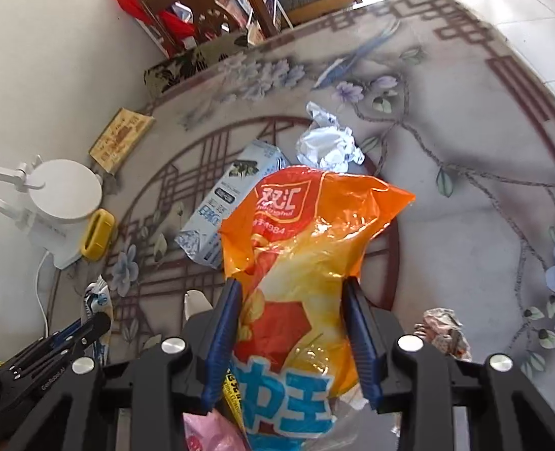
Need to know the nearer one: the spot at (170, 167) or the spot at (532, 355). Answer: the spot at (532, 355)
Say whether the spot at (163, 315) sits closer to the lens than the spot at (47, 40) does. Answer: yes
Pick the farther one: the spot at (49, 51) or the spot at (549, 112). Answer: the spot at (49, 51)
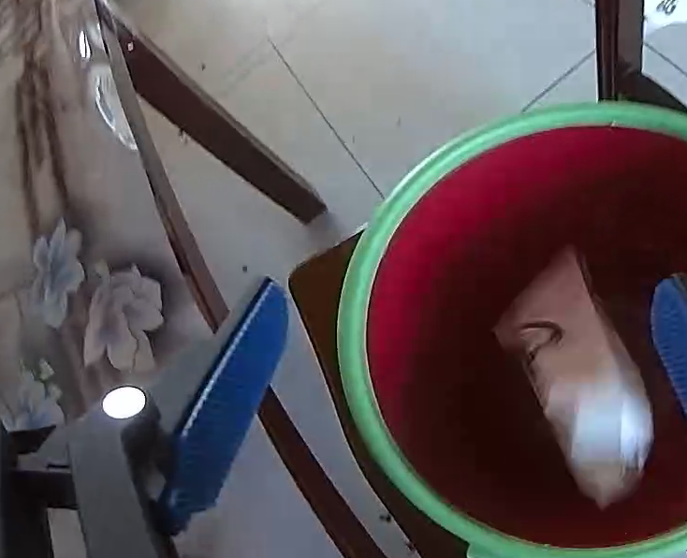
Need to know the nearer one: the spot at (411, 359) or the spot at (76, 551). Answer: the spot at (76, 551)
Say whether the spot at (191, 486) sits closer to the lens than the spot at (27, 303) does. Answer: yes
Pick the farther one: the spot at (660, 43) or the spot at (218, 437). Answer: the spot at (660, 43)
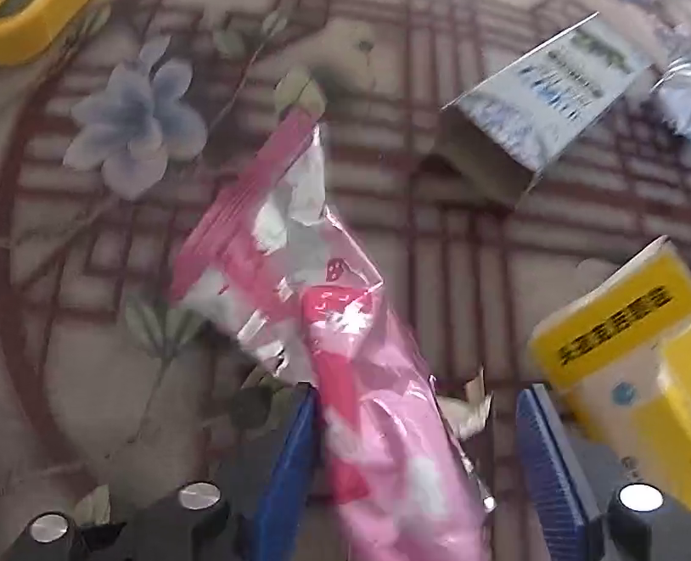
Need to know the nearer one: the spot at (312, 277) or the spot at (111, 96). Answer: the spot at (312, 277)
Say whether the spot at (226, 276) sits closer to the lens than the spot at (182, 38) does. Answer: yes
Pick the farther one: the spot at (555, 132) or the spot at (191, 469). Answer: the spot at (555, 132)
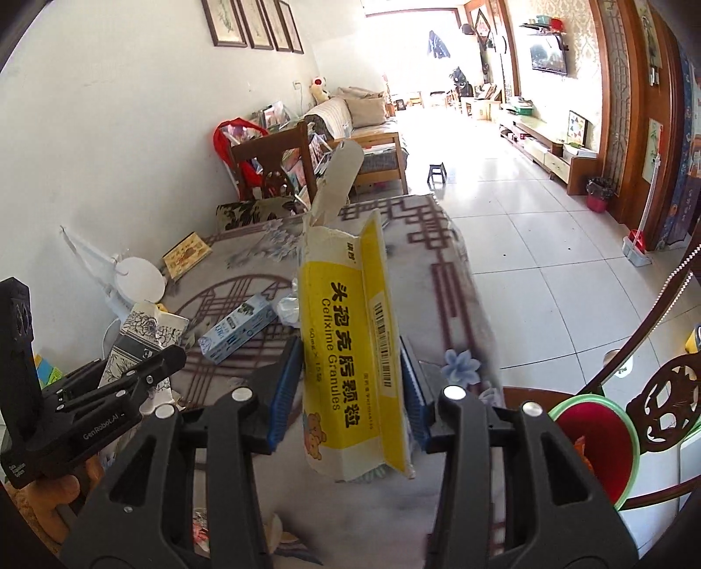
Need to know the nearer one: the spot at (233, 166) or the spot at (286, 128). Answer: the spot at (233, 166)
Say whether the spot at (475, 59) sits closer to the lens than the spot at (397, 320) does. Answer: no
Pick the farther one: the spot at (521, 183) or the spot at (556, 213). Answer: the spot at (521, 183)
